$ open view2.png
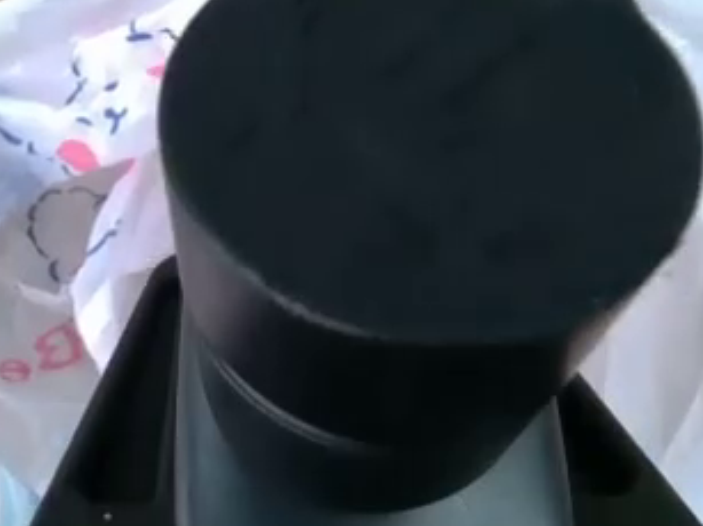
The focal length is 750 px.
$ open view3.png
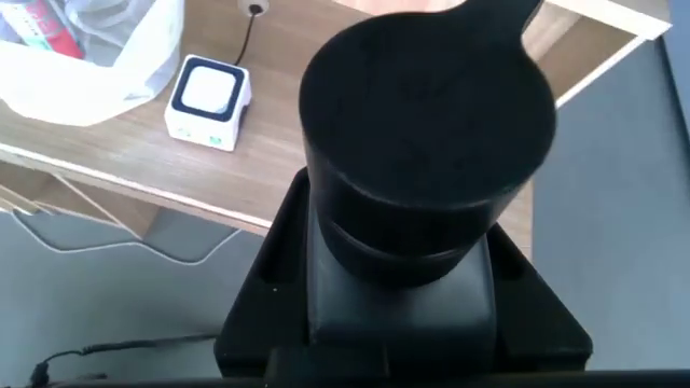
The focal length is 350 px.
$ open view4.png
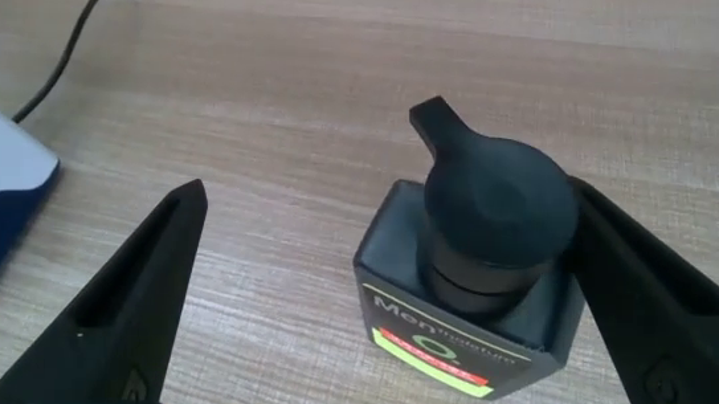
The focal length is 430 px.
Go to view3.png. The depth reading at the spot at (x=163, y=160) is forty-eight centimetres.
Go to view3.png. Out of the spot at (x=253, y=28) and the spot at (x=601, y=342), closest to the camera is the spot at (x=253, y=28).
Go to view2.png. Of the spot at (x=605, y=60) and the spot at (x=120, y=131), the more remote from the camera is the spot at (x=120, y=131).
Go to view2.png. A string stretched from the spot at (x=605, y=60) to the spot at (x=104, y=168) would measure twenty-two centimetres.
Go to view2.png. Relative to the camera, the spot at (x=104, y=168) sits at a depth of twenty-five centimetres.
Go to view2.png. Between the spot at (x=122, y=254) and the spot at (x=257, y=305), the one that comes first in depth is the spot at (x=257, y=305).
